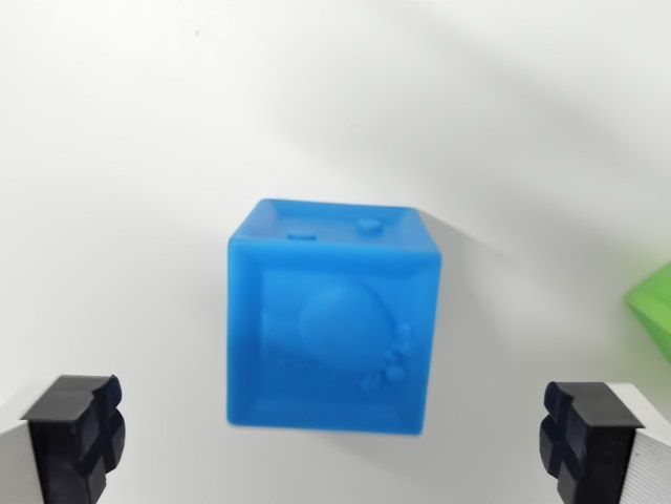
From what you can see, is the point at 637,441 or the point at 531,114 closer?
the point at 637,441

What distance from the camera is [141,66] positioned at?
170 mm

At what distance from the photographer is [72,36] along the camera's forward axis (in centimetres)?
16.8

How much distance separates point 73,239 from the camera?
0.610 feet

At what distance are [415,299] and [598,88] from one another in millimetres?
98

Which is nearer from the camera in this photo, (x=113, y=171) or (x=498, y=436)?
(x=113, y=171)

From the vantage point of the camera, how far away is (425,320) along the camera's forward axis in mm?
137

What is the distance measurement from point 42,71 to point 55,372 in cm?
10.7

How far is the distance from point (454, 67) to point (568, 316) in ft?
0.319

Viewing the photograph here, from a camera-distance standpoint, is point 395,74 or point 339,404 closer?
point 339,404

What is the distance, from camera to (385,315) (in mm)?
138

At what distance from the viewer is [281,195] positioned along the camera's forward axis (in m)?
0.182

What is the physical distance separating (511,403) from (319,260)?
0.369ft

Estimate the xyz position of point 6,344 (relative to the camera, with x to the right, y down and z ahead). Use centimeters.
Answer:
(-12.4, 3.4, 19.7)

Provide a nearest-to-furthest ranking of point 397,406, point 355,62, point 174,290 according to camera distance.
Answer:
1. point 397,406
2. point 355,62
3. point 174,290

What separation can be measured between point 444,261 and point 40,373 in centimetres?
15.5

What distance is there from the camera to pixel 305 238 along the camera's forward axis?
140 mm

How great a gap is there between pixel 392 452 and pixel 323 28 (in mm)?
156

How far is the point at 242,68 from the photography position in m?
0.171

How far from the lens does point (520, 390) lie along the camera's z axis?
20.2 cm

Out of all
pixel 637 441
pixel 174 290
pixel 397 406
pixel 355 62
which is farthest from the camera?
pixel 174 290

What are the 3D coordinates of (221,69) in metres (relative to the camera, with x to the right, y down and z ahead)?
(-0.039, -0.059, 0.171)

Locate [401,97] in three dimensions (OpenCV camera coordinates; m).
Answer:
(0.019, -0.051, 0.173)
